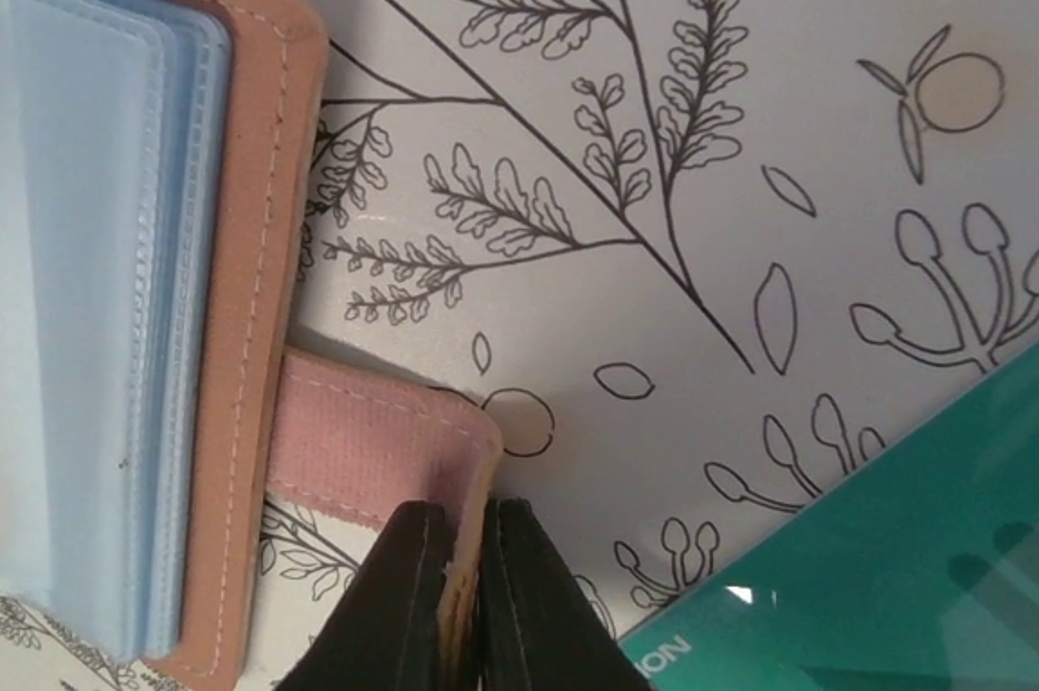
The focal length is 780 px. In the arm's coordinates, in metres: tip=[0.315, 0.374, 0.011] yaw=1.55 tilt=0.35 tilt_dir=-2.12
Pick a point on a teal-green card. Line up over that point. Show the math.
Teal-green card: pixel (996, 565)
Spot straight below the gripper: (477, 533)
Offset right in the image: about 0.056 m
Offset up in the image: about 0.007 m (measured in the arm's xy plane; from this camera angle, the point appears below the landing spot)
Image right, in the arm's axes = (cos(yaw), sin(yaw)) = (cos(1.55), sin(1.55)) = (0.021, 1.000)
Image up, in the arm's axes = (-sin(yaw), cos(yaw)) = (-1.000, 0.021)
Move = offset right * image right + offset up * image up = 0.056 * (0.021, 1.000) + 0.007 * (-1.000, 0.021) = (-0.006, 0.056) m
New position = tip + move = (0.315, 0.374) + (-0.006, 0.056) = (0.309, 0.430) m
Distance to move = sqrt((-0.006)^2 + 0.056^2) = 0.056 m
Lined up to begin with (within 0.02 m)? 0.056 >= 0.02, so no
